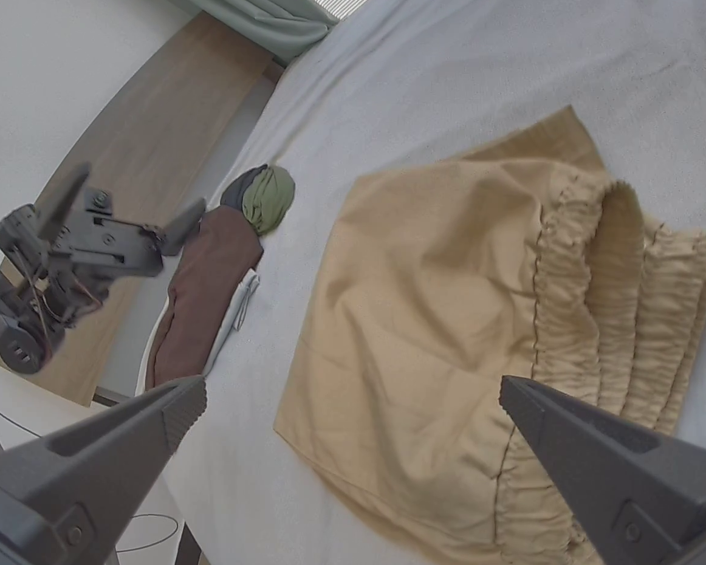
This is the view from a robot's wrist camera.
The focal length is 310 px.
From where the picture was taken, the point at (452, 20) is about 33.8 cm away.
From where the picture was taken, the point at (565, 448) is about 6.3 cm away.
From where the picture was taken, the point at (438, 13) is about 37.9 cm away.
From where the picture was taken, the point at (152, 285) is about 86.6 cm away.
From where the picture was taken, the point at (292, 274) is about 38.0 cm away.
